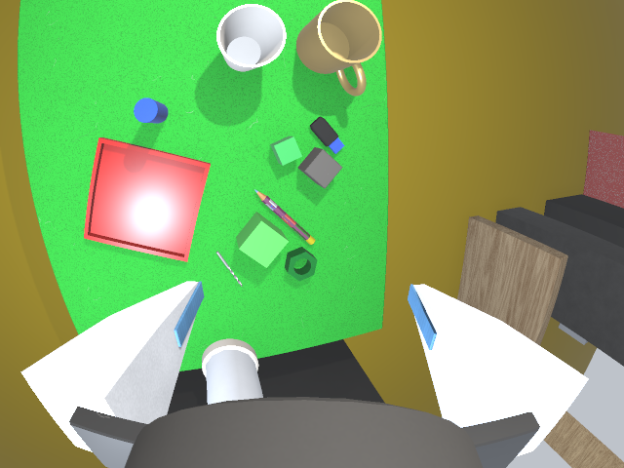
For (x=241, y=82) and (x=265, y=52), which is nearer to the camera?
(x=265, y=52)

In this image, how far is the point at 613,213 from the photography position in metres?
1.392

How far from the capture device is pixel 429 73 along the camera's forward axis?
119.1 centimetres

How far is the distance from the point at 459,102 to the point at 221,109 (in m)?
1.280

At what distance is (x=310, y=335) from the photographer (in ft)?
1.669

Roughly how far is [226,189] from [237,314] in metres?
0.185

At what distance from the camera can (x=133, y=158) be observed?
0.344 metres

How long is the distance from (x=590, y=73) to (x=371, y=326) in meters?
2.520

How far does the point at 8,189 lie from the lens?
833mm

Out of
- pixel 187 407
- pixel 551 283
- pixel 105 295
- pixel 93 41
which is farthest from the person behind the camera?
pixel 551 283

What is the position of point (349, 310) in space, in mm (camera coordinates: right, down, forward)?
(61, 125, 515)

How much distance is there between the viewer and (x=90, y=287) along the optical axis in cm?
37.5

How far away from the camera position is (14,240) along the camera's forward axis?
0.893 meters

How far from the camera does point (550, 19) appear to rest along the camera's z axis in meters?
1.281

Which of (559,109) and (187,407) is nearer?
(187,407)

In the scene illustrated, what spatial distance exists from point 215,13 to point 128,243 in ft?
1.012

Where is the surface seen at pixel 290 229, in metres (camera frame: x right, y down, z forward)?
(-0.030, -0.006, 0.439)
